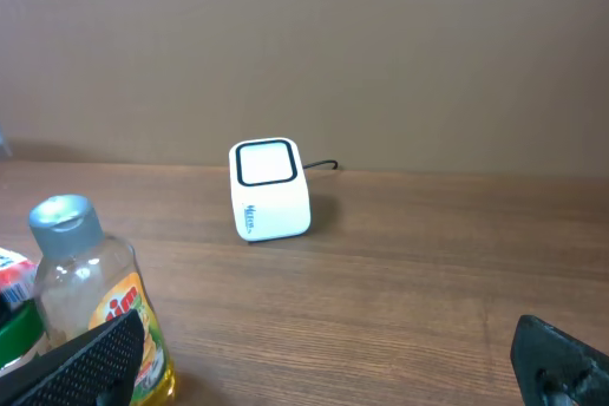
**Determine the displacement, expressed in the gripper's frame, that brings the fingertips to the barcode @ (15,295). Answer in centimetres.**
left by 18.2 cm, down by 7.5 cm, forward by 10.3 cm

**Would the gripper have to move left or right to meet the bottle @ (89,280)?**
left

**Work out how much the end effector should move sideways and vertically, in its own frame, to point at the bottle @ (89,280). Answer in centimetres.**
left by 13.5 cm, down by 6.2 cm

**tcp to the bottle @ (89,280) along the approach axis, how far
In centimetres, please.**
10.1 cm

